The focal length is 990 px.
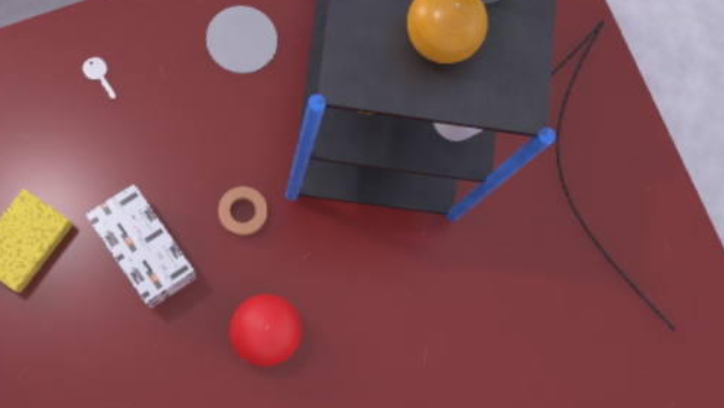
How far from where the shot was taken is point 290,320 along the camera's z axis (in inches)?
45.43

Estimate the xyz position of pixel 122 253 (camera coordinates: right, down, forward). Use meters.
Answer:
(-0.274, 0.056, 1.141)

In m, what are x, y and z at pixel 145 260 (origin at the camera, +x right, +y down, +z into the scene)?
(-0.248, 0.065, 1.143)

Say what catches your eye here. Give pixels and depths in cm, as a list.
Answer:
- coaster (241, 40): 127.8 cm
- key (97, 72): 124.7 cm
- sponge (21, 241): 116.5 cm

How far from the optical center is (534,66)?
0.89 metres

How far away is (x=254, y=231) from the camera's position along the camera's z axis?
3.998 ft

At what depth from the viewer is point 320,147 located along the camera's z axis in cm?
105.5

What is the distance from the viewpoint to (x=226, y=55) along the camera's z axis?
4.173 ft

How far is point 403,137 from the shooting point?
3.508 feet

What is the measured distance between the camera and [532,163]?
1300mm

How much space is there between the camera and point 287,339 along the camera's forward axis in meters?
1.15

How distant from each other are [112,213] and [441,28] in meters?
0.51

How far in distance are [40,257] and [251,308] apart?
9.99 inches
